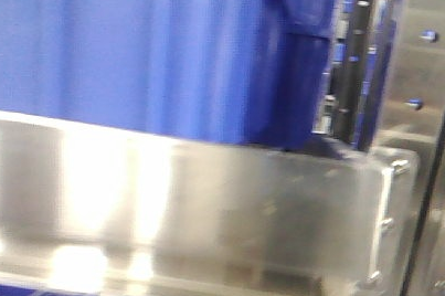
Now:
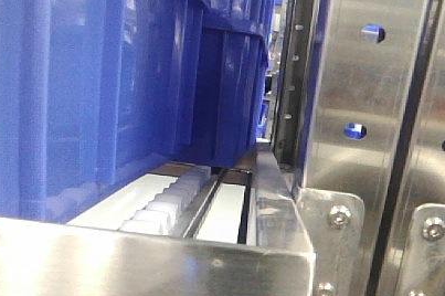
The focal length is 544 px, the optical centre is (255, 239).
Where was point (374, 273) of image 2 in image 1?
[423, 212]
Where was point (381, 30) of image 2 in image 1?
[435, 33]
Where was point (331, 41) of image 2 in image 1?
[399, 41]
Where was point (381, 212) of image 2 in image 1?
[430, 166]
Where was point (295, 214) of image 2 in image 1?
[371, 155]
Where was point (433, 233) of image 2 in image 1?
out of view
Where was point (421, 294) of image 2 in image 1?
out of view
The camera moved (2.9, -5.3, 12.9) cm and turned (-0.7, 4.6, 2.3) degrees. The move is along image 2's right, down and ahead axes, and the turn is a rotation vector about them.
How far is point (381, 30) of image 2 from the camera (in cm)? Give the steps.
Match in image 1: (435, 33)
Lens distortion: small
Without the rotation = (435, 33) rotated by (0.7, -4.6, -2.3) degrees = (380, 24)
Disparity in y = 24 - 30 = -6 px, too small to triangulate
Estimated depth ≈ 27.5 cm
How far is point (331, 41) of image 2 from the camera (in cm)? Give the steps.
Match in image 1: (399, 41)
Lens distortion: small
Without the rotation = (399, 41) rotated by (0.7, -4.6, -2.3) degrees = (346, 32)
Disparity in x = 346 - 331 = 15 px
Pixels from centre = 346 - 255 = 91 px
Depth = (focal length * move right - pixels from centre * move ahead) / disparity = (544 * 2.9 - 91 * 12.9) / 15 = (1577.6 - 1173.9) / 15 = 403.7 / 15 = 26.9 cm
